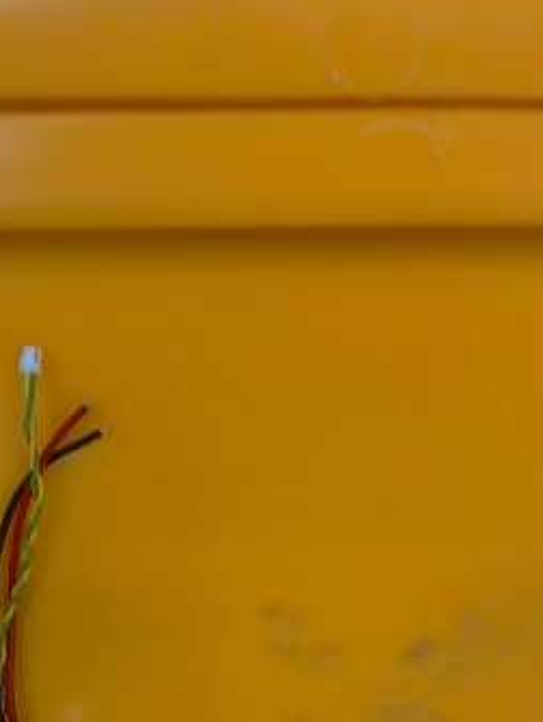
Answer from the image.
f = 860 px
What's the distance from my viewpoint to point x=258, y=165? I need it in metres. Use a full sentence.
Measured from the camera, point x=258, y=165 is 0.116 metres away.
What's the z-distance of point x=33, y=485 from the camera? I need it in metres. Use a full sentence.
The image puts point x=33, y=485 at a depth of 0.200 metres.
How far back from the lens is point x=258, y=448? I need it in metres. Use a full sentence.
The camera is separated from point x=258, y=448 by 0.196 metres.
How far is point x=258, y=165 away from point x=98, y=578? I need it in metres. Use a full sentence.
The Euclidean distance from point x=258, y=165 to point x=98, y=578 measures 0.128 metres.
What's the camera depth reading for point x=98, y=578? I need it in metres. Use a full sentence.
The distance from the camera to point x=98, y=578 is 0.209 metres.
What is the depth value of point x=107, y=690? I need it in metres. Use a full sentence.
Along the camera's viewing axis, point x=107, y=690 is 0.218 metres out.
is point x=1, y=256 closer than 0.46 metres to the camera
yes
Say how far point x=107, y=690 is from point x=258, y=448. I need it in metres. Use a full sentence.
Between point x=107, y=690 and point x=258, y=448, the distance is 0.080 metres.
